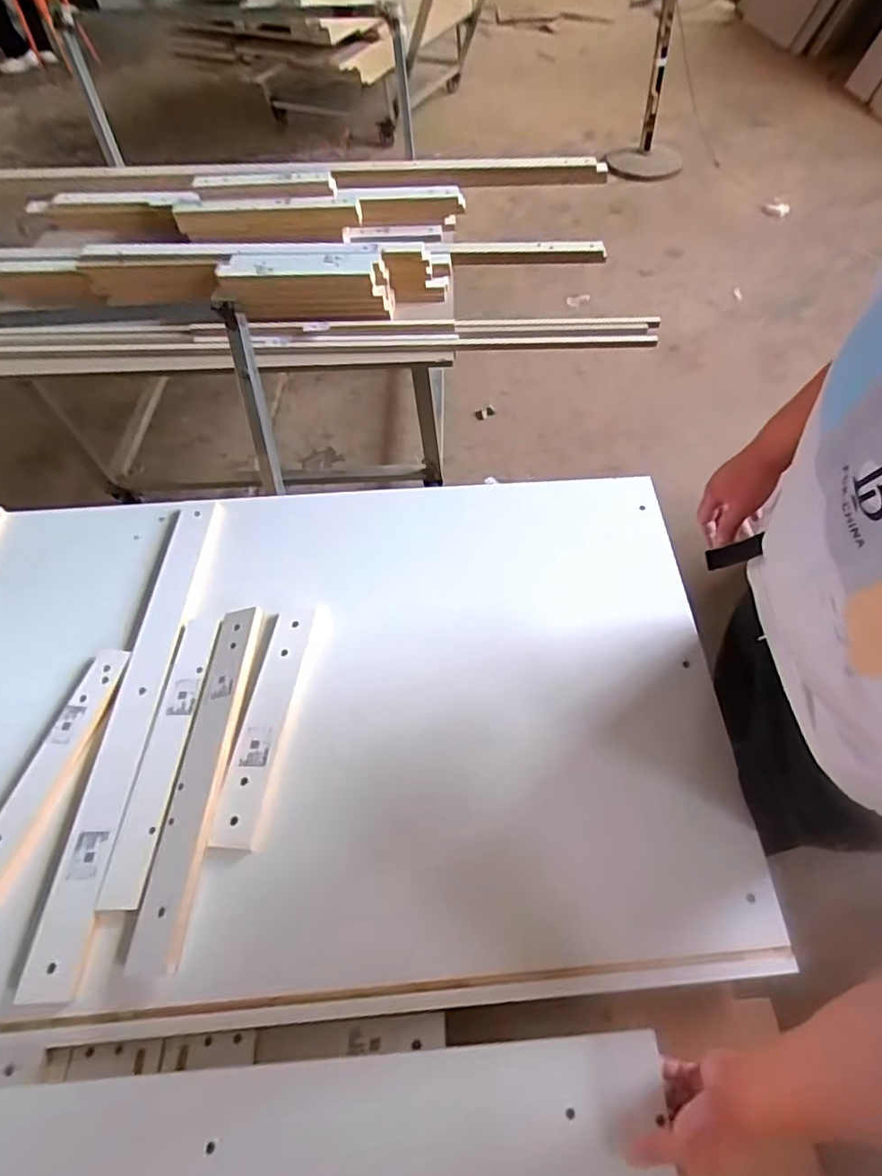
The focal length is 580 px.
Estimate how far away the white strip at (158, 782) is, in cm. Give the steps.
Edges: (203, 616), (116, 912)
Physical span ~ 42.4 cm
Span in pixels = sqrt((203 - 116)**2 + (912 - 616)**2) = 309 px
Depth = focal length * physical span / span in pixels = 580 * 42.4 / 309 = 79.6 cm
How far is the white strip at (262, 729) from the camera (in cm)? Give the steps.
Edges: (298, 610), (231, 851)
Physical span ~ 35.9 cm
Span in pixels = sqrt((298 - 231)**2 + (851 - 610)**2) = 250 px
Depth = focal length * physical span / span in pixels = 580 * 35.9 / 250 = 83.3 cm
